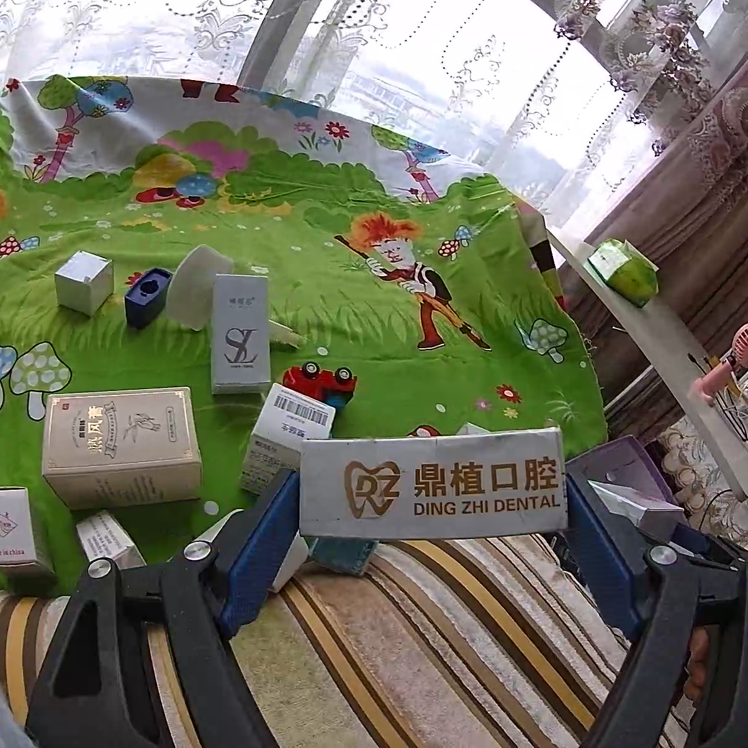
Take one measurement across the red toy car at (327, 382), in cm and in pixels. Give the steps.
Actual size ≈ 5.1 cm
Edge pixels: (291, 366), (353, 394)
Size in pixels = sqrt((353 - 291)^2 + (394 - 366)^2) = 68 px
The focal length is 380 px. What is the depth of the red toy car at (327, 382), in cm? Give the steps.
Depth = focal length * actual size / size in pixels = 380 * 5.1 / 68 = 28.5 cm
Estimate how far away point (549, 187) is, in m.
0.799
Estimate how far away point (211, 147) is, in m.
0.409
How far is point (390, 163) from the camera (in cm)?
59.7
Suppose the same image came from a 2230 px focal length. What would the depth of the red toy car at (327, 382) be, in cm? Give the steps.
Depth = focal length * actual size / size in pixels = 2230 * 5.1 / 68 = 167.2 cm
